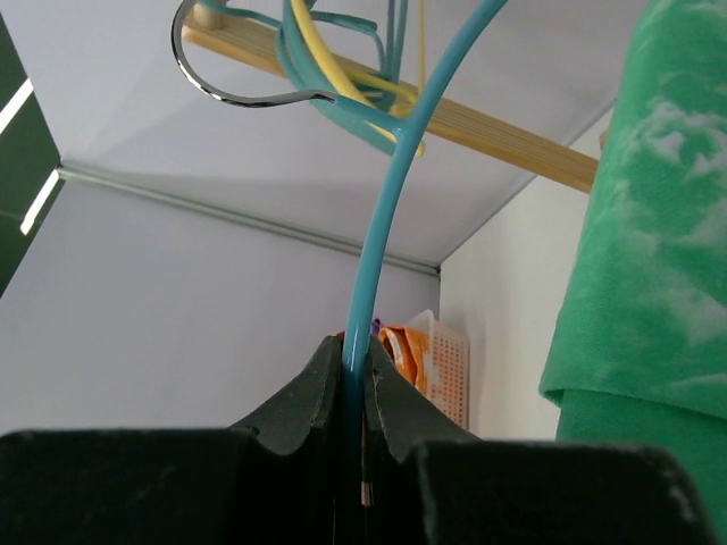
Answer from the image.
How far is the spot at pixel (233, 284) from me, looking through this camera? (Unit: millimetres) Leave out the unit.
1040
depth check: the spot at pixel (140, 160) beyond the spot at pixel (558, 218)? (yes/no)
Yes.
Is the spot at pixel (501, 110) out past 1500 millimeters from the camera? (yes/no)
No.
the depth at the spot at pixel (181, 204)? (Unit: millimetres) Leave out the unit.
1059
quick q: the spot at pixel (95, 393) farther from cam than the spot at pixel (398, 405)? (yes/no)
Yes.
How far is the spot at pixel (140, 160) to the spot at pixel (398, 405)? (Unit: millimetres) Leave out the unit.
1050
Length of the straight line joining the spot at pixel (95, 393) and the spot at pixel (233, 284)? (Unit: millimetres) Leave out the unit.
352
